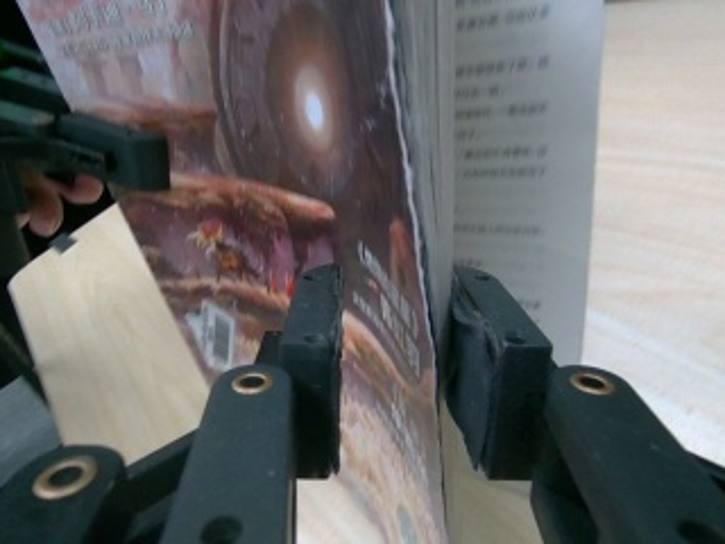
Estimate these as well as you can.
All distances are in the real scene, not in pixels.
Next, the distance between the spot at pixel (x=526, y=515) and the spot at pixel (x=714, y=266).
14.5cm.

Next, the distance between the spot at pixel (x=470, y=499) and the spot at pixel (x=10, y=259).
24.9cm.

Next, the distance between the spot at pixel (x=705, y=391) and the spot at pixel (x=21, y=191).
29.1cm.

